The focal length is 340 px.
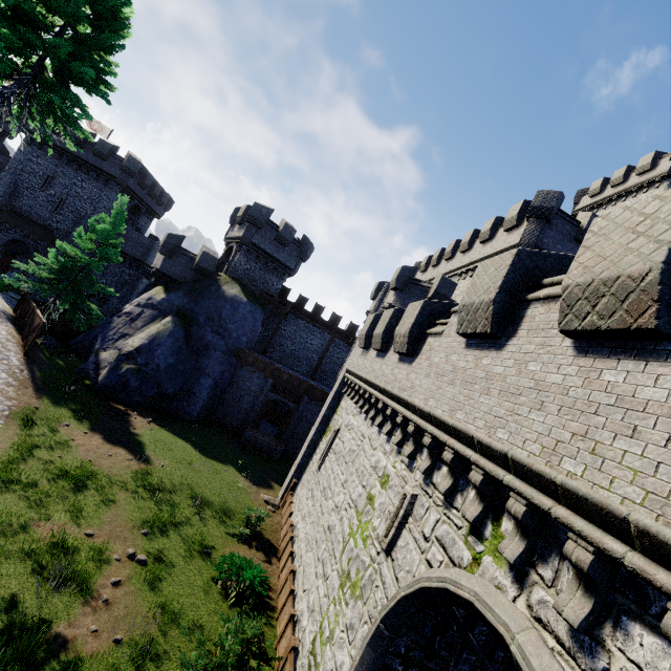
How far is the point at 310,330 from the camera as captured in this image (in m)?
33.7

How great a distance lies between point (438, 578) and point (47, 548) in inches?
428

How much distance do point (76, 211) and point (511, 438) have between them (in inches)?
1732

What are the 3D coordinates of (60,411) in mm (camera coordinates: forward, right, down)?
(16406, -13458, 3717)

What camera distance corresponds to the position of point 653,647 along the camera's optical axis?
3.02m

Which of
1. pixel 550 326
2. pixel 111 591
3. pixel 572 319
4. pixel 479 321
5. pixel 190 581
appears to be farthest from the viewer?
pixel 190 581

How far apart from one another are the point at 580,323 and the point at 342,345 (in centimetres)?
2975

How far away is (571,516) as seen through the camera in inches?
150

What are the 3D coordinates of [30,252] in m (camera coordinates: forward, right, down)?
(33.84, -30.72, -8.41)

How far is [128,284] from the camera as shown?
119ft

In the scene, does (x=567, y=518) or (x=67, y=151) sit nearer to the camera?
(x=567, y=518)

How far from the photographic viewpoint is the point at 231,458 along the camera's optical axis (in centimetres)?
2072

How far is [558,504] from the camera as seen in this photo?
408 cm

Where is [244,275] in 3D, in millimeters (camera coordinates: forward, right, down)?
(29844, -8067, -5363)

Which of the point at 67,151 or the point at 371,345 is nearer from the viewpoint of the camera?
the point at 371,345

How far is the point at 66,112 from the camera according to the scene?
14.7m

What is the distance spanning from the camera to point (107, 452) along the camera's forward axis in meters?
15.3

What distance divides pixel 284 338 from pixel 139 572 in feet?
79.2

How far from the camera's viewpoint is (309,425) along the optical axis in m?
26.7

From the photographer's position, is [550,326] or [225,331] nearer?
[550,326]

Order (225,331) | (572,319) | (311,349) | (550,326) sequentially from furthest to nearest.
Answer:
(311,349), (225,331), (550,326), (572,319)

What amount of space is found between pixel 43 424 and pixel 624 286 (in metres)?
20.1

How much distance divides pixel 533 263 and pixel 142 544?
14.3 m
